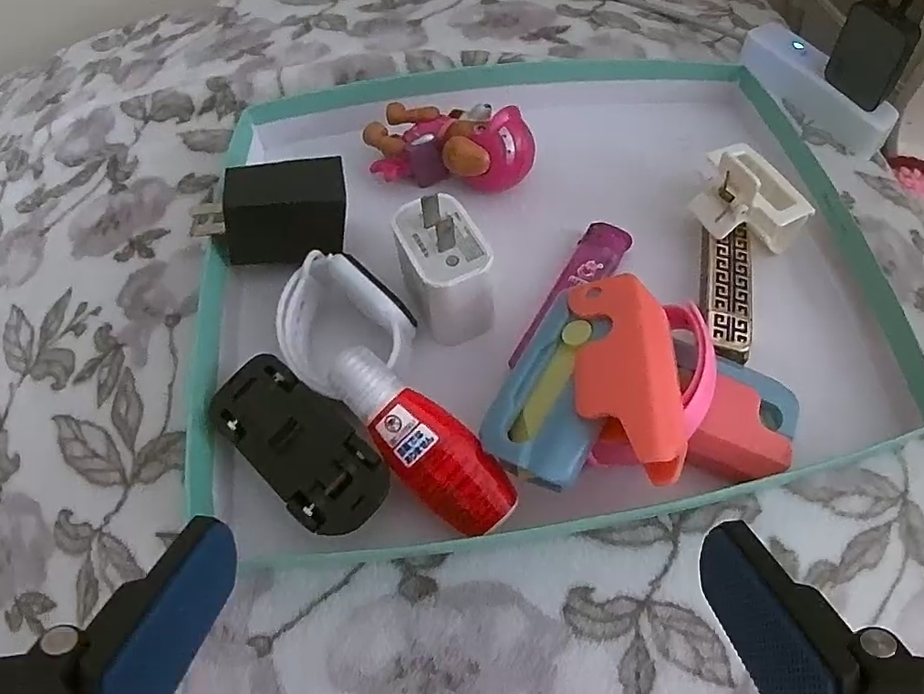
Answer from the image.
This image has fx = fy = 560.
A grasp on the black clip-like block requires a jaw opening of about 3.7 cm.
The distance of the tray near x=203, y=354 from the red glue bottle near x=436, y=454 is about 10.0 cm.
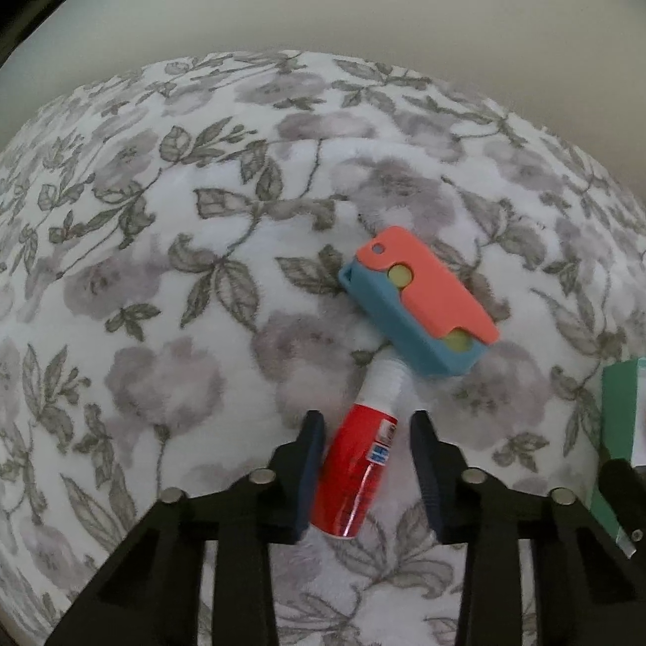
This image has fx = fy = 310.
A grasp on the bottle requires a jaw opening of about 2.1 cm.
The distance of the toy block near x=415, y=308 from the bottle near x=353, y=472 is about 6.9 cm.
